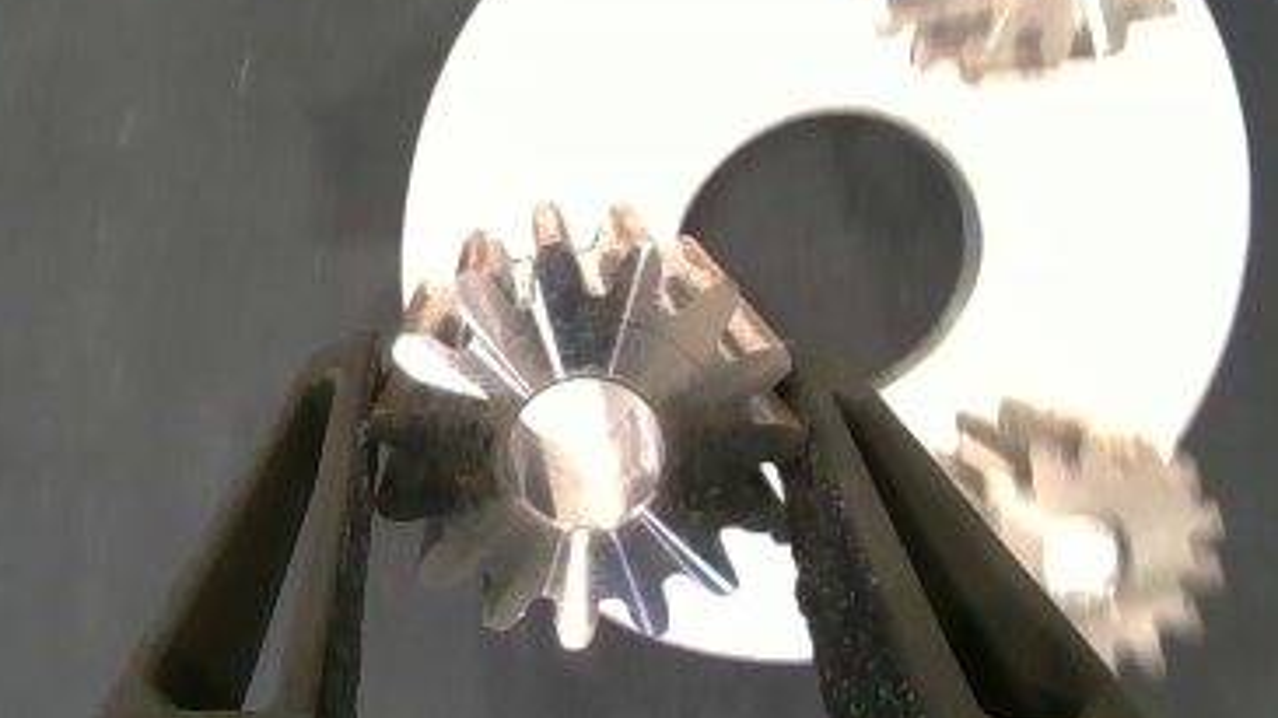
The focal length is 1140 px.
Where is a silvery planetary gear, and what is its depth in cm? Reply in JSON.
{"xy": [1097, 509], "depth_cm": 17.1}
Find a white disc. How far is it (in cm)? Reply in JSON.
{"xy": [670, 29], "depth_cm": 17.8}
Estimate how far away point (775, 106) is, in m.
0.18
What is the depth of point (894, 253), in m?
0.19
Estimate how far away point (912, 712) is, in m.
0.08
